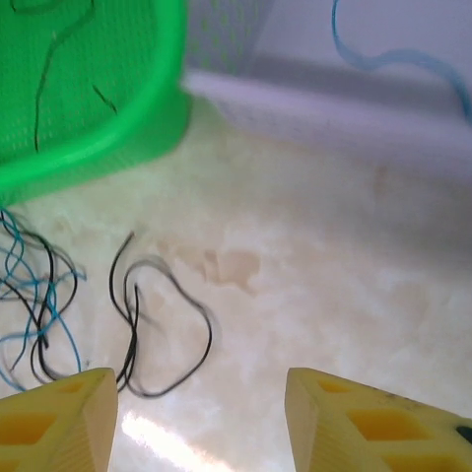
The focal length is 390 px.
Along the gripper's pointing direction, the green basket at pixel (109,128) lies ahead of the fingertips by 0.12 m.
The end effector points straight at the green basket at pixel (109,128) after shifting 0.04 m left and 0.04 m up.
